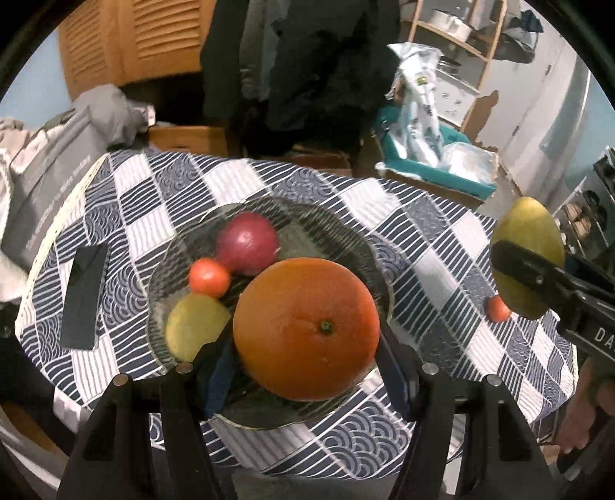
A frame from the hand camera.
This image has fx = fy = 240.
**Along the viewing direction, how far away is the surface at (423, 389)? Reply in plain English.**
The surface at (423, 389) has a depth from the camera of 0.062 meters.

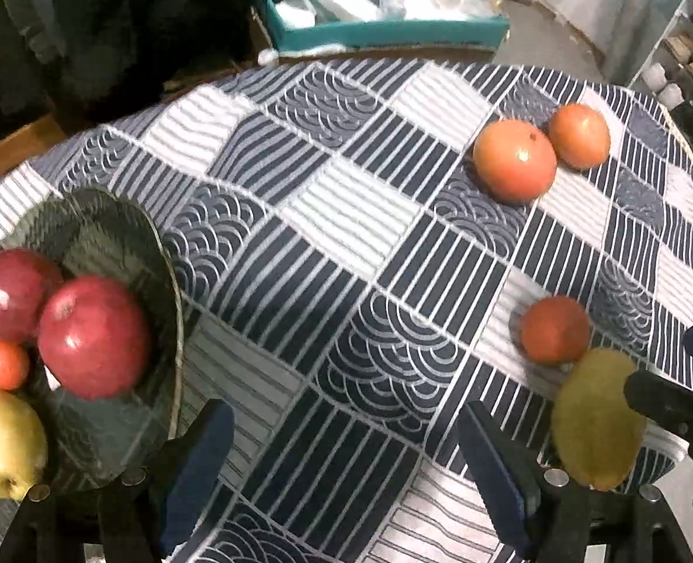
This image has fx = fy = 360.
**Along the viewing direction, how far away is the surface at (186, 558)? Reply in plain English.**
The surface at (186, 558) has a depth from the camera of 0.142 meters.

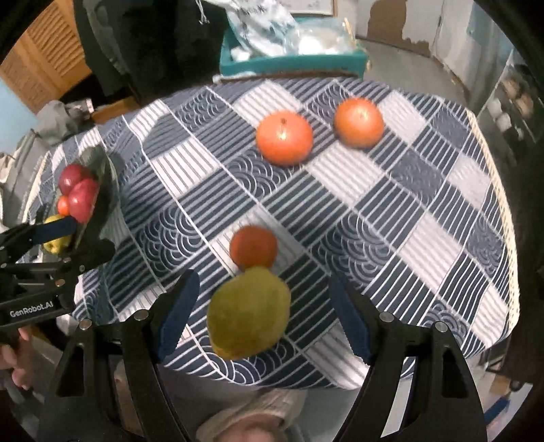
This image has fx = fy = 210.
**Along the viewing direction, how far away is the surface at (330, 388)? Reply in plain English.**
The surface at (330, 388) has a depth from the camera of 0.134 meters.

